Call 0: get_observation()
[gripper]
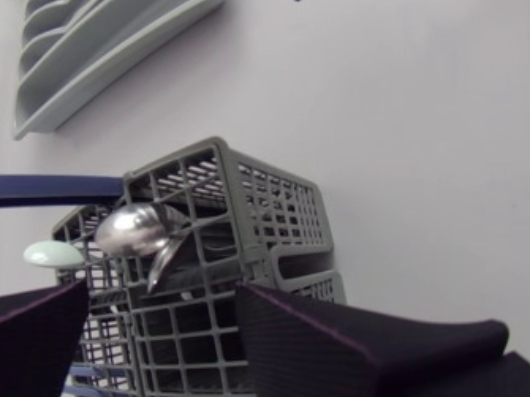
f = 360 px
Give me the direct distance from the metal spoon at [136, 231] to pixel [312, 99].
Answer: It comes to 0.172 metres.
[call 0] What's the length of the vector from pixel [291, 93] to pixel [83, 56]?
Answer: I get 0.301 metres.
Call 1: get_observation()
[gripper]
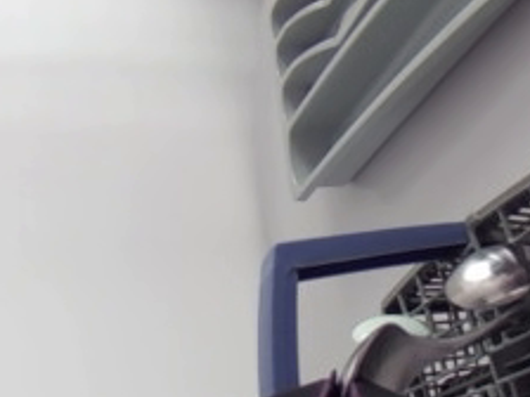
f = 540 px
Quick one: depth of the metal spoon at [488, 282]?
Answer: About 0.174 metres from the camera.
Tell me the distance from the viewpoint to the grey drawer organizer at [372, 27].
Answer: It's 0.452 metres away.
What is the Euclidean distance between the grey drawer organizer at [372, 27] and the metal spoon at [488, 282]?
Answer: It's about 0.333 metres.
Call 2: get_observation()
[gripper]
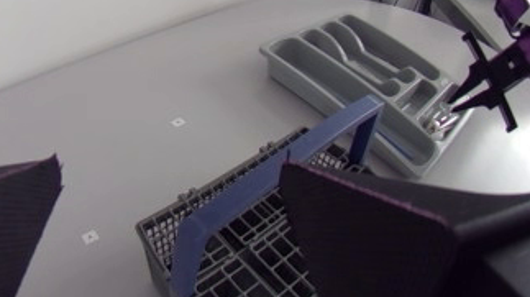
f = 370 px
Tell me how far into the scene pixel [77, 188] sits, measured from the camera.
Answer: Maybe 0.454 metres.
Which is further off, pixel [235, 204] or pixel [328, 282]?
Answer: The farther one is pixel [235, 204].
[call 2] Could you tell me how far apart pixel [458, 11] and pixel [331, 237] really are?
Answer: Close to 1.416 metres.
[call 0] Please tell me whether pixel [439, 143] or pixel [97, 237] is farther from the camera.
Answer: The more distant is pixel [439, 143].
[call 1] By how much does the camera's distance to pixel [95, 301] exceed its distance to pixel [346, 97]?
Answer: Roughly 0.175 metres farther from the camera.
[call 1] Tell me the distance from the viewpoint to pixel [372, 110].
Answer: Close to 0.431 metres.
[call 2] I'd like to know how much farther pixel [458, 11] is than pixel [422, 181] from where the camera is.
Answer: About 0.655 metres.
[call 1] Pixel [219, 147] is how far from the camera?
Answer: The camera is 0.916 metres from pixel [219, 147].
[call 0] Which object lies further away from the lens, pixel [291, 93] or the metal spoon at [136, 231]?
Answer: Pixel [291, 93] sits farther back.
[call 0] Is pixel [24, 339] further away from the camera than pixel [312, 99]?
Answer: no
